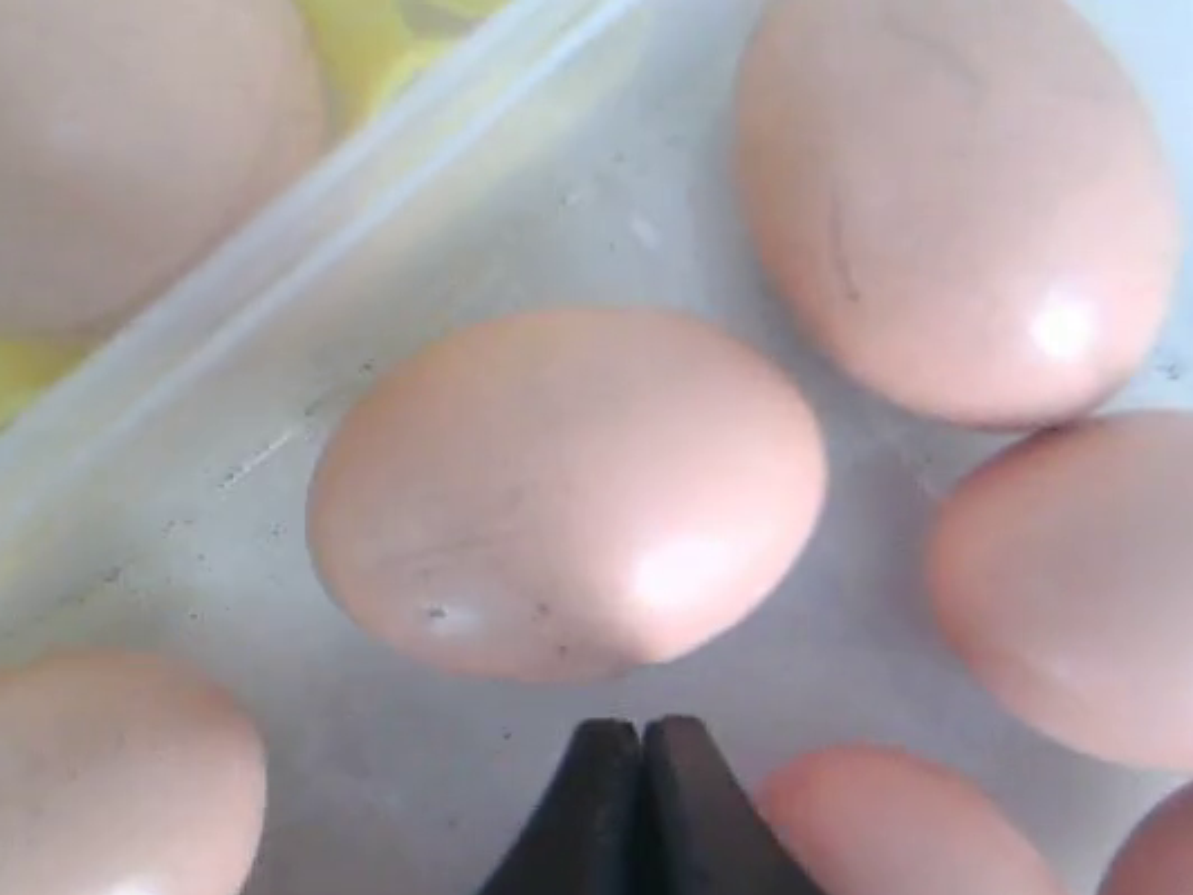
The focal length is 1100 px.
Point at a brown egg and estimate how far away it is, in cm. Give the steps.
Location: (575, 492)
Edges: (312, 495), (824, 495)
Apparent size = 824 − 312 = 512 px
Actual size ≈ 5.4 cm
Depth = focal length × actual size / apparent size = 1100 × 5.4 / 512 = 11.6 cm
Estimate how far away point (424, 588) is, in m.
0.109
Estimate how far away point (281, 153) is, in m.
0.103
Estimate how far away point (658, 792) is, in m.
0.099
